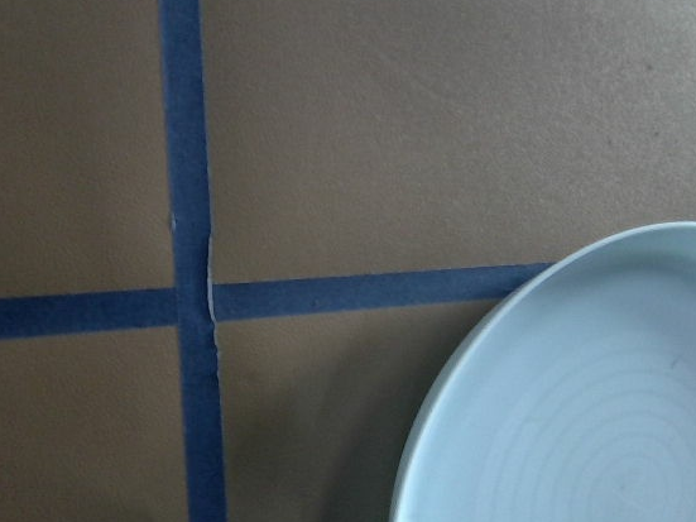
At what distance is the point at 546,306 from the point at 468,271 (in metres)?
0.03

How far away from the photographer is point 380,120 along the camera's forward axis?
0.577 ft

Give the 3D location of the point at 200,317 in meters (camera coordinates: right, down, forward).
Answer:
(-0.040, 0.016, 0.161)

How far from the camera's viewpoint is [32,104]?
0.483 feet

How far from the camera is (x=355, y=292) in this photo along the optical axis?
0.574 feet

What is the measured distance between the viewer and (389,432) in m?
0.18

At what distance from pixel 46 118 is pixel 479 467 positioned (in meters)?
0.16

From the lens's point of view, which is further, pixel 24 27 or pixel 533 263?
pixel 533 263

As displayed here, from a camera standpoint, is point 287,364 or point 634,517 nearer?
point 287,364

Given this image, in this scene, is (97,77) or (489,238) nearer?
(97,77)

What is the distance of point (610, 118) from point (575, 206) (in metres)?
0.03

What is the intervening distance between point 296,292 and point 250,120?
0.161 ft

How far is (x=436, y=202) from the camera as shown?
0.18 metres

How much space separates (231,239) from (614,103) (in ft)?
0.44

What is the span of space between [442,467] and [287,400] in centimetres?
5.3

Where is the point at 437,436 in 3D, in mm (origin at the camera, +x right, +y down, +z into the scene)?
(27, 54, 180)

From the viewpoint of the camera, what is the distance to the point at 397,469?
18.1 centimetres

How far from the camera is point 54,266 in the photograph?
150 millimetres

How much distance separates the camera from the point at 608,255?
19.0 cm

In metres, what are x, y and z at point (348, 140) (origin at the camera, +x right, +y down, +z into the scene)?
(0.000, -0.034, 0.173)

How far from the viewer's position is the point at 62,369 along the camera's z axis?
151 millimetres
